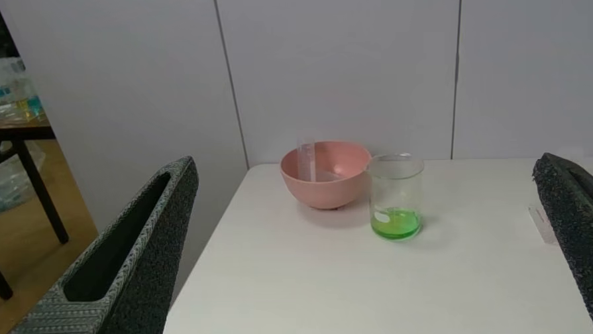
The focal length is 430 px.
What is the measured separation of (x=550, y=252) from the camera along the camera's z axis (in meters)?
0.531

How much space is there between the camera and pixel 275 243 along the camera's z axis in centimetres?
62.6

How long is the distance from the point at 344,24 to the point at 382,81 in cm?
11.8

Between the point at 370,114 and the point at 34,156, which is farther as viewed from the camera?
the point at 34,156

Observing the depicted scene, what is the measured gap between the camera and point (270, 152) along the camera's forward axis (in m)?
0.864

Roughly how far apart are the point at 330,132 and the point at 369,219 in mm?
230

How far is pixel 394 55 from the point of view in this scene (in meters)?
0.719

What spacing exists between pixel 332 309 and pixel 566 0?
0.579 meters

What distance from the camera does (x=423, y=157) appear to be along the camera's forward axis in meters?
0.801

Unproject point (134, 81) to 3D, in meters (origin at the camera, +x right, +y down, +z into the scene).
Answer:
(-0.301, -0.160, 0.833)

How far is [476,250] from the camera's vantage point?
55.3cm

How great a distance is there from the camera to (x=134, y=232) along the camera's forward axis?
9.5 cm

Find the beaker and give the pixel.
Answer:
[397, 197]

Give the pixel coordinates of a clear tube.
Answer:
(306, 160)

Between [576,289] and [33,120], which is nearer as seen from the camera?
[576,289]

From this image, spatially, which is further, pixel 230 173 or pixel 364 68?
pixel 230 173

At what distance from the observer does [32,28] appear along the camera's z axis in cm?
81.2

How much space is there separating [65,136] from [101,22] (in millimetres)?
281

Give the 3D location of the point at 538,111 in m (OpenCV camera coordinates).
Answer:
(0.427, -0.099, 0.721)
